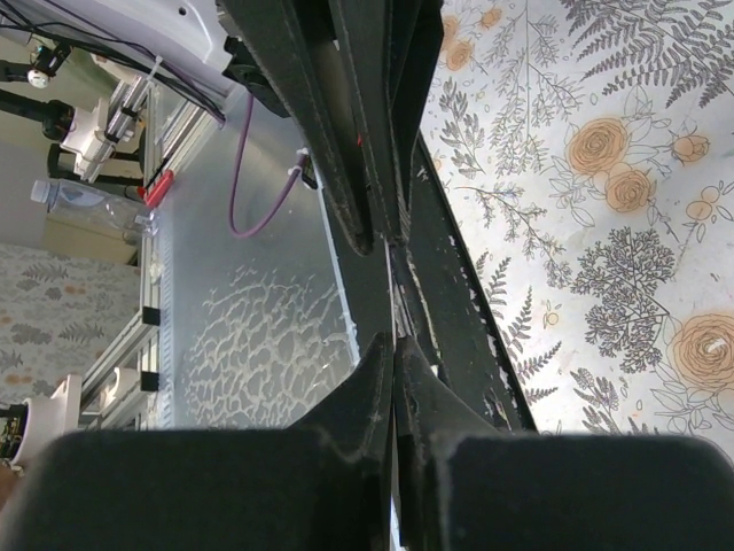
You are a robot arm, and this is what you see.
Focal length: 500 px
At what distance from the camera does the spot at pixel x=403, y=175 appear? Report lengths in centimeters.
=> 13.6
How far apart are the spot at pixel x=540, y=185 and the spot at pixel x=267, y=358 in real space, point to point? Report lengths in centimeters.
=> 33.0
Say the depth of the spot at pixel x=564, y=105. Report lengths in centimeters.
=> 34.1
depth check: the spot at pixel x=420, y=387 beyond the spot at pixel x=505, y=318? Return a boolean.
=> false
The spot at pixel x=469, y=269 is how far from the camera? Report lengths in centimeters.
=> 36.6
